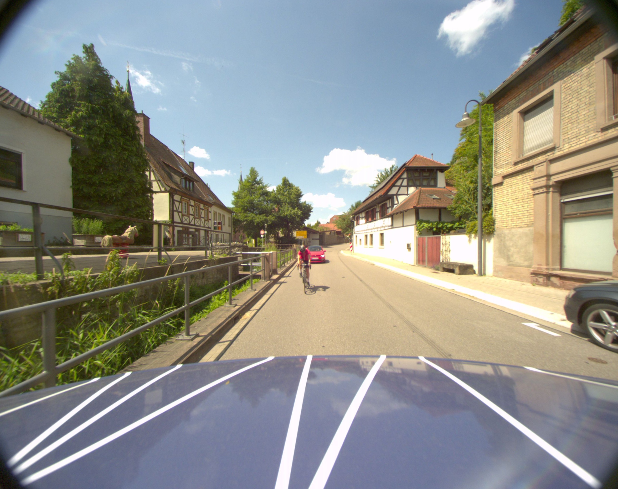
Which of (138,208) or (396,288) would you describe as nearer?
(396,288)

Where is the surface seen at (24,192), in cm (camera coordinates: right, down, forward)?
(-1361, -260, 1033)

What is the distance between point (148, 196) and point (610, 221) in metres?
23.3

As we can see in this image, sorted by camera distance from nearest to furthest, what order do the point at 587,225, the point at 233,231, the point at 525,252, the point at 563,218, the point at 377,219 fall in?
1. the point at 587,225
2. the point at 563,218
3. the point at 525,252
4. the point at 377,219
5. the point at 233,231

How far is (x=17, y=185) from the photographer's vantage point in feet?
33.4

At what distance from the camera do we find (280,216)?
139ft

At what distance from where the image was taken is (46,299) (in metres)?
2.57

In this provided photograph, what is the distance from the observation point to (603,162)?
539cm

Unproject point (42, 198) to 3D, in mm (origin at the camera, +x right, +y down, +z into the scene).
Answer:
(-13556, -2459, 10997)

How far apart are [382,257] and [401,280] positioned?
10520mm

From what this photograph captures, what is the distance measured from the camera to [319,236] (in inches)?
2080

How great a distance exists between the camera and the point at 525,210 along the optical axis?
288 inches

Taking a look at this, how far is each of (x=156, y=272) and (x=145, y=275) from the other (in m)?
0.33

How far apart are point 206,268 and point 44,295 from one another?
382cm

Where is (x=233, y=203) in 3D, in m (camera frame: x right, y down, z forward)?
(-14.84, -8.37, 42.19)

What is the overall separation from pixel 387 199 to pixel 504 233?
35.2 ft

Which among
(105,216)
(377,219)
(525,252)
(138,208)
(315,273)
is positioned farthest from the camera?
(377,219)

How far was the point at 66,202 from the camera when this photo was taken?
39.5 feet

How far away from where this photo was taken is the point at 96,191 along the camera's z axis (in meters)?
12.9

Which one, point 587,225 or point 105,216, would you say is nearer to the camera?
point 587,225

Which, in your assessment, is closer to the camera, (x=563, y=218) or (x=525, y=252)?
(x=563, y=218)

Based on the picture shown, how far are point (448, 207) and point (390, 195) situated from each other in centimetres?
599

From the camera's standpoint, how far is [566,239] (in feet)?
21.2
